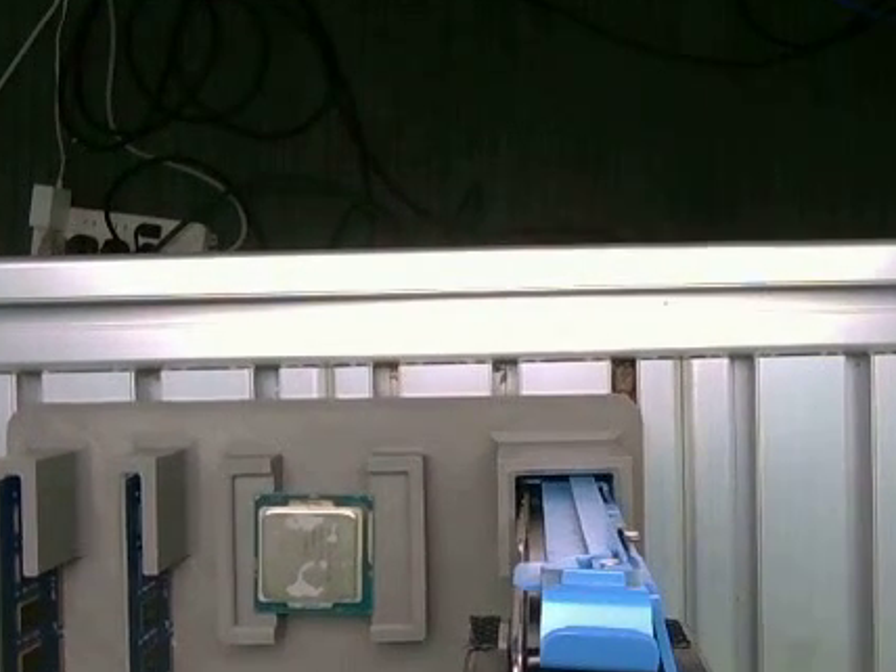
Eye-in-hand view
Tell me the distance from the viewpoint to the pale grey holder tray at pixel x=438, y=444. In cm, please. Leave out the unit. 27
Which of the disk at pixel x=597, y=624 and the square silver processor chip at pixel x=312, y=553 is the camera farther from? square silver processor chip
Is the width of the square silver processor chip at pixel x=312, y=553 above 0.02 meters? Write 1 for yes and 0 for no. 1
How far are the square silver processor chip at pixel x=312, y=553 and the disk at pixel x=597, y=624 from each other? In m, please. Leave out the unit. 0.15
